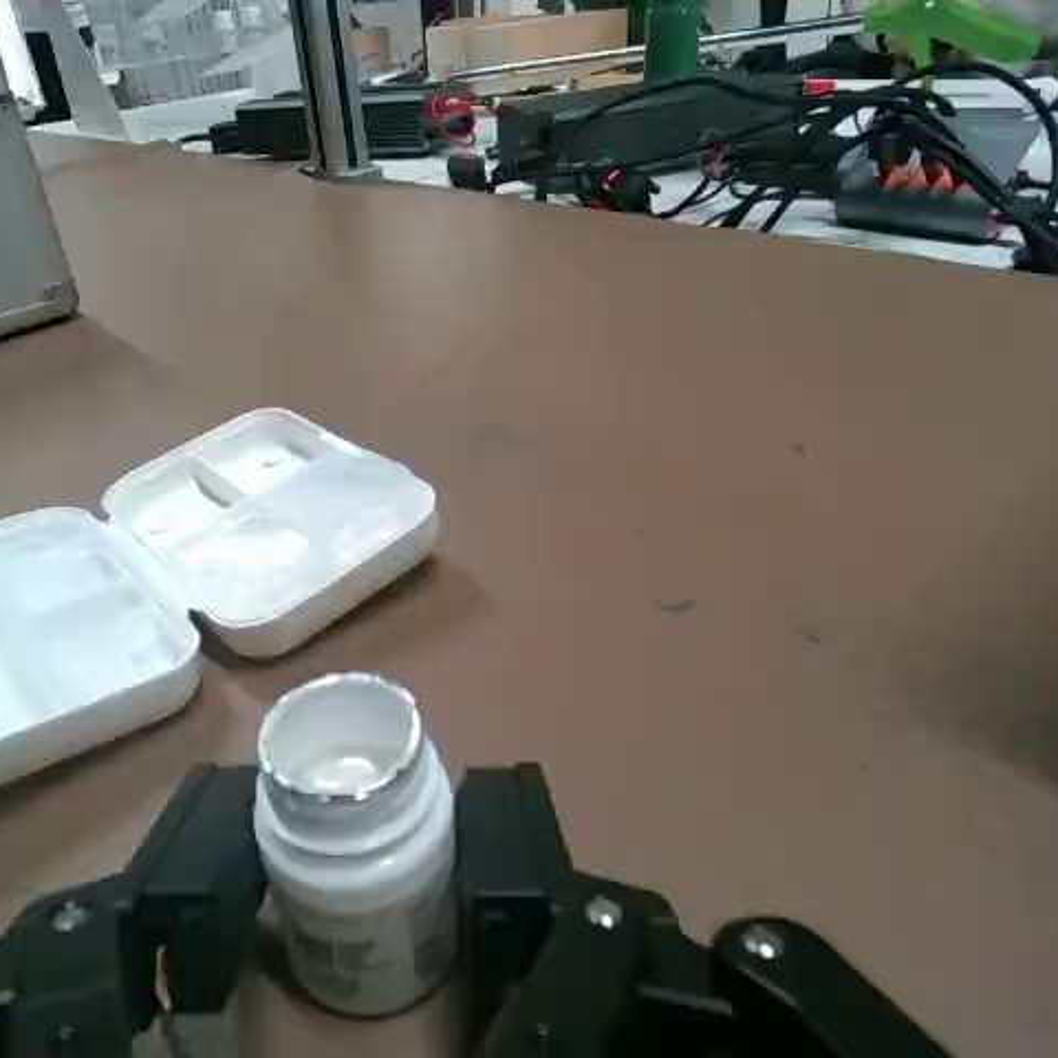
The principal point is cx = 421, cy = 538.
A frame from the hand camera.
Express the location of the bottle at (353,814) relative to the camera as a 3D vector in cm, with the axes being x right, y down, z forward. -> (-0.9, 3.9, 11.9)
